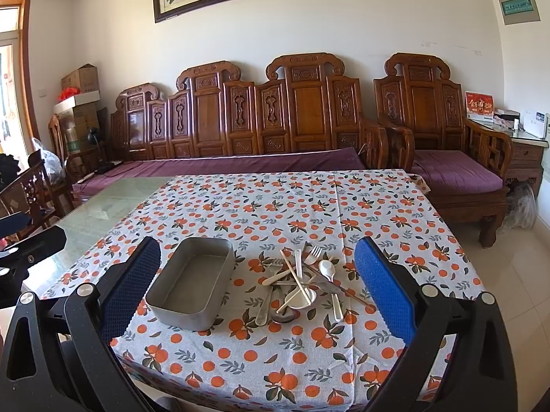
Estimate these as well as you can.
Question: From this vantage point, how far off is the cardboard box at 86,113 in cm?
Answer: 173.8

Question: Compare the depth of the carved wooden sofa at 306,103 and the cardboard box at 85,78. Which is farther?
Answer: cardboard box

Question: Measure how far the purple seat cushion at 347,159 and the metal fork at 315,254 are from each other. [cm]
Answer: 92.6

